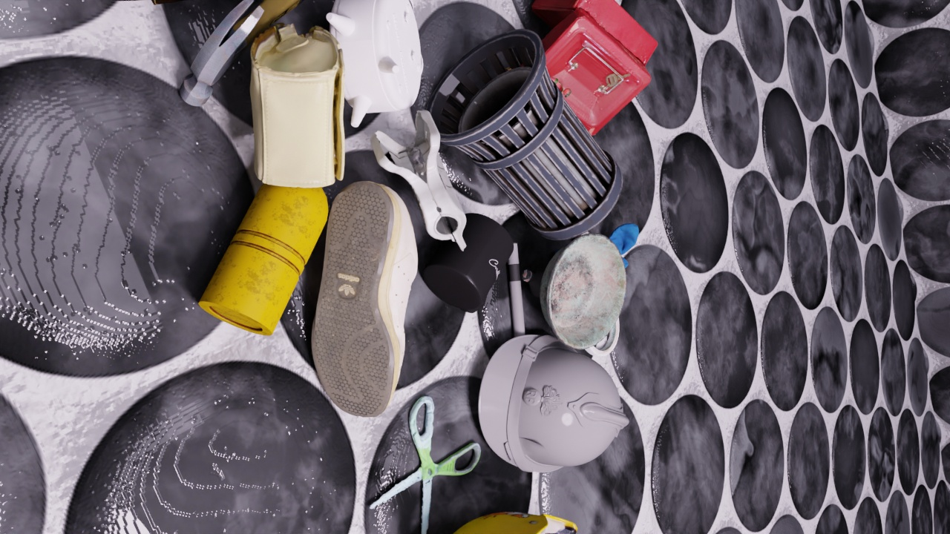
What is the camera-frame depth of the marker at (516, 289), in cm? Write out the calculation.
Edge pixels: (513, 243), (520, 335)
Physical size across the line of sight ≈ 12.3 cm
Apparent size = √((520 - 513)² + (335 - 243)²) = 92 px
Focal length ≈ 680 px
Distance = focal length · physical size / apparent size = 680 · 12.3 / 92 = 90.9 cm
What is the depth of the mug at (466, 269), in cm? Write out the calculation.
Edge pixels: (493, 220), (443, 302)
Physical size across the line of sight ≈ 11.6 cm
Apparent size = √((493 - 443)² + (302 - 220)²) = 96 px
Distance = focal length · physical size / apparent size = 680 · 11.6 / 96 = 82.2 cm
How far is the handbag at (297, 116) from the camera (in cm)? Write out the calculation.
Edge pixels: (292, 25), (292, 187)
Physical size across the line of sight ≈ 14.7 cm
Apparent size = 187 - 25 = 162 px
Distance = focal length · physical size / apparent size = 680 · 14.7 / 162 = 61.7 cm
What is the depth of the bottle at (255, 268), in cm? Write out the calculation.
Edge pixels: (301, 188), (232, 325)
Physical size across the line of sight ≈ 14.4 cm
Apparent size = √((301 - 232)² + (325 - 188)²) = 153 px
Distance = focal length · physical size / apparent size = 680 · 14.4 / 153 = 64.0 cm
